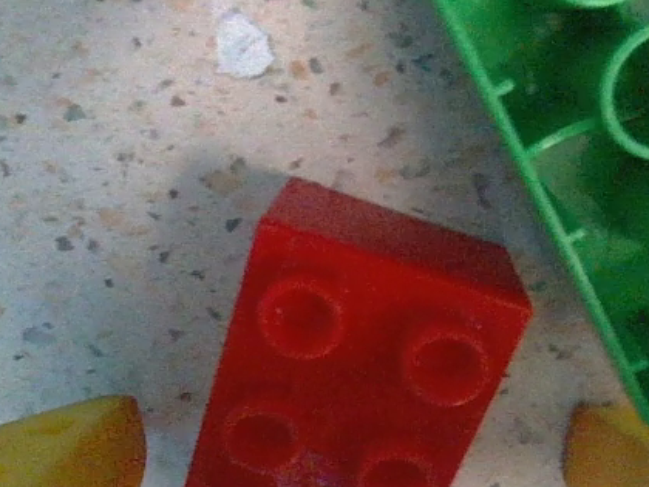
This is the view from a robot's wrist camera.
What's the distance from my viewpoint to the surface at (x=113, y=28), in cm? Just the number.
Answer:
7.8
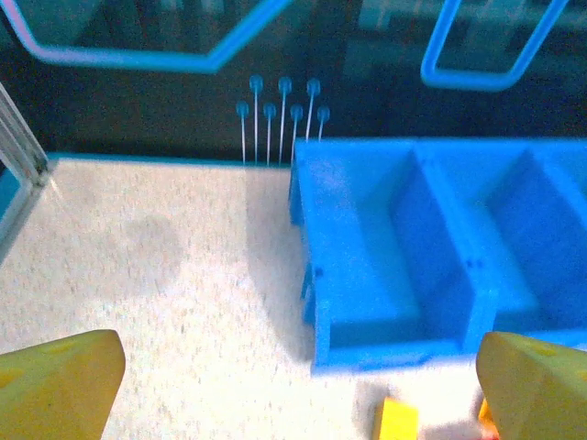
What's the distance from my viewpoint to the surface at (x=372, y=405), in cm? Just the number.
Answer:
35.1
